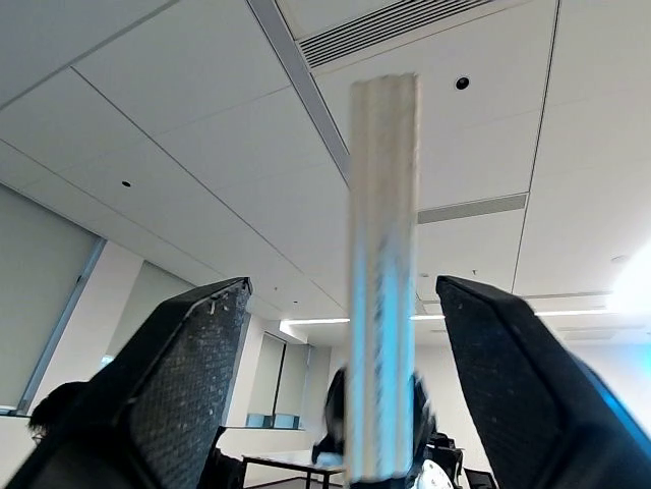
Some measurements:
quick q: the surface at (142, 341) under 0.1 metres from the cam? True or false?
true

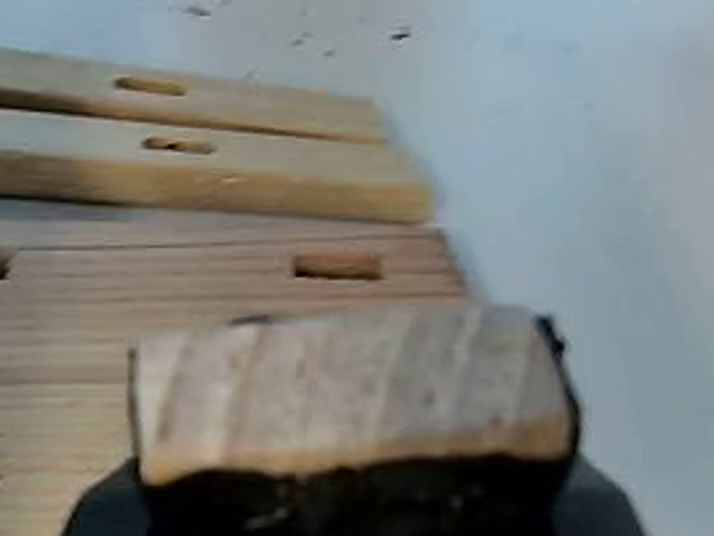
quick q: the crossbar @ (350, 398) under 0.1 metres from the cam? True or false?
true

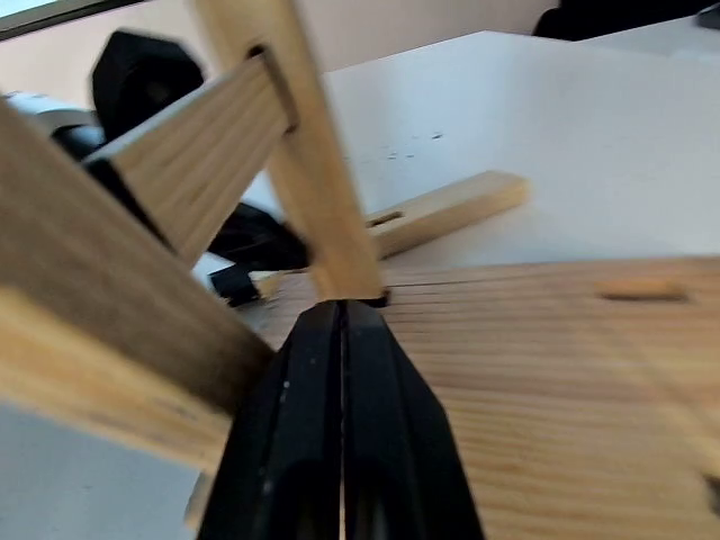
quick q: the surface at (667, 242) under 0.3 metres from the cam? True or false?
true

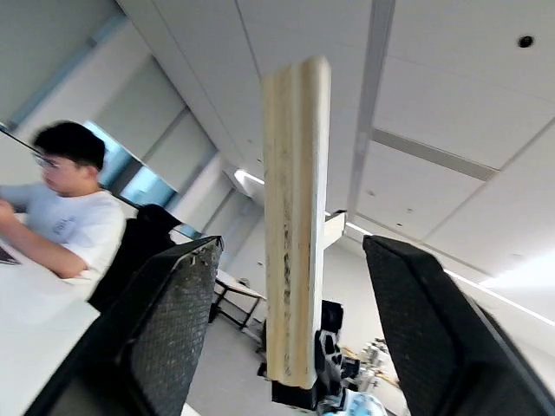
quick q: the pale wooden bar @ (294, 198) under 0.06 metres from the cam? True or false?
false

